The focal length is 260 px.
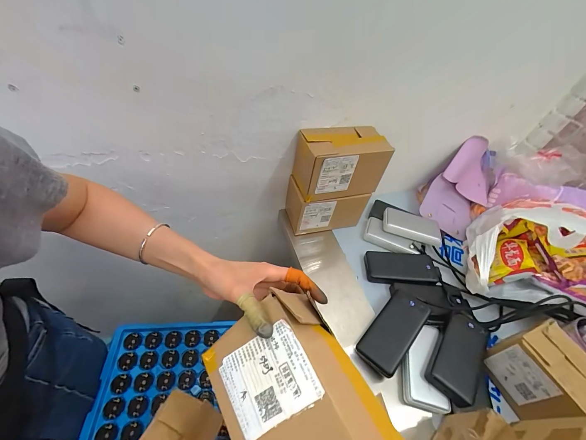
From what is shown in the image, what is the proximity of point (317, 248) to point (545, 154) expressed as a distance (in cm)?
68.4

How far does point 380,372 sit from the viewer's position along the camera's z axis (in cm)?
44.9

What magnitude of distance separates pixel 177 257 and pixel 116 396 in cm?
37.7

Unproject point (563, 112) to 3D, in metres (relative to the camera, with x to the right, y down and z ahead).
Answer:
(0.772, -0.306, 0.742)

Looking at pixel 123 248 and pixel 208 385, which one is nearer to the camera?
pixel 123 248

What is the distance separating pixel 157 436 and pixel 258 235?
485 mm

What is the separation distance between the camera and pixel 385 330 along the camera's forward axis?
49.4cm

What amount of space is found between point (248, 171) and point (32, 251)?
388 mm

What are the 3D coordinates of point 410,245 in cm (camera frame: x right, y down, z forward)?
(28.9, 6.4, 64.1)

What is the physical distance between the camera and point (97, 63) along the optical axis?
0.353m

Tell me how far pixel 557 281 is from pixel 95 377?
2.984ft

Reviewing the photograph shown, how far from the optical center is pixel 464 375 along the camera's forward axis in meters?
0.456

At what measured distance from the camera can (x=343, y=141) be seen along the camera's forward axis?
1.768 ft

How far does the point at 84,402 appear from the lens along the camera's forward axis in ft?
1.490

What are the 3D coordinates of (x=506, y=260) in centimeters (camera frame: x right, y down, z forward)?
(46.4, 8.9, 56.6)

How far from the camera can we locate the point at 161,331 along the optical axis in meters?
0.566

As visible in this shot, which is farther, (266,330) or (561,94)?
(561,94)

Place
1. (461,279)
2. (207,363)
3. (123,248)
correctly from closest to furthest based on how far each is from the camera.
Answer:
(207,363), (123,248), (461,279)

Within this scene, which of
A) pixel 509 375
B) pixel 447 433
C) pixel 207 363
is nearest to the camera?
pixel 207 363

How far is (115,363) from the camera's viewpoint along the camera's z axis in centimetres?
51.7

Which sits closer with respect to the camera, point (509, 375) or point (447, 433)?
point (447, 433)

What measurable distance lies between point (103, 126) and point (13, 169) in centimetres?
26.7

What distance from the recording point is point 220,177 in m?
0.565
